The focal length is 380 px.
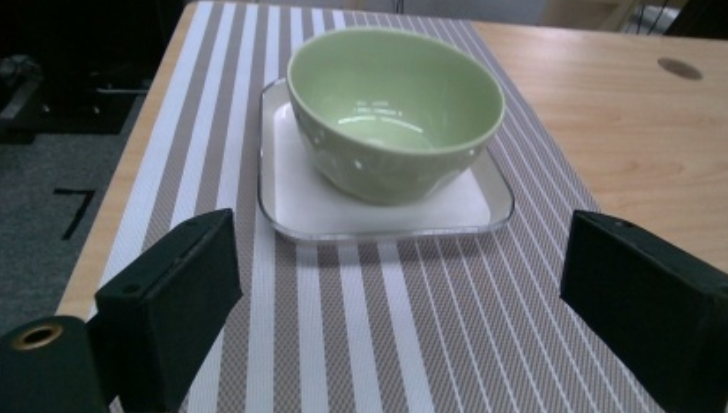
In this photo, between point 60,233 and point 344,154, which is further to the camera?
point 60,233

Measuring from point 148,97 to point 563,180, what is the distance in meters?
0.307

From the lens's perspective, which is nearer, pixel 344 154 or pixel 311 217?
pixel 344 154

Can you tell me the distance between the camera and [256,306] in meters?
0.184

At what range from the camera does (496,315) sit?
0.197m

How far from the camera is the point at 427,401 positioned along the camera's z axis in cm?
16.6

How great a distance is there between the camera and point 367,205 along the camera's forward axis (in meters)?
0.235

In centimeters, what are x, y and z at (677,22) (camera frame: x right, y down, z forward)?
(107.3, -63.0, 129.1)

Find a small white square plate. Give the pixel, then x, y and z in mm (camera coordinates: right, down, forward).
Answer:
(302,202), at (-37, -3, 230)

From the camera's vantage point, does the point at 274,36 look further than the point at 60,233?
No

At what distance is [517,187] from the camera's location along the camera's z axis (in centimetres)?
26.4

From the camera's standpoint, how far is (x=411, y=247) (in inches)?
8.62

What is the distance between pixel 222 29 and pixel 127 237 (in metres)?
0.242

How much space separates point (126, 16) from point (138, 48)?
0.107 m

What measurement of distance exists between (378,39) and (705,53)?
1.599 ft

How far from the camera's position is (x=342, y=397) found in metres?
0.163

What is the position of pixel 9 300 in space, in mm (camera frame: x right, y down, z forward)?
(-727, 194, 785)

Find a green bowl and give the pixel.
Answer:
(393, 113)

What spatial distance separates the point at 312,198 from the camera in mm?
233
